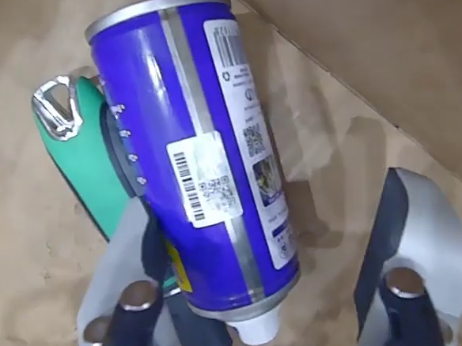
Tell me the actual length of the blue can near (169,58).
around 11.6 cm
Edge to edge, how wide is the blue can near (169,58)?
around 4.2 cm
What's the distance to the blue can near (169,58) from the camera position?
around 10.3 cm
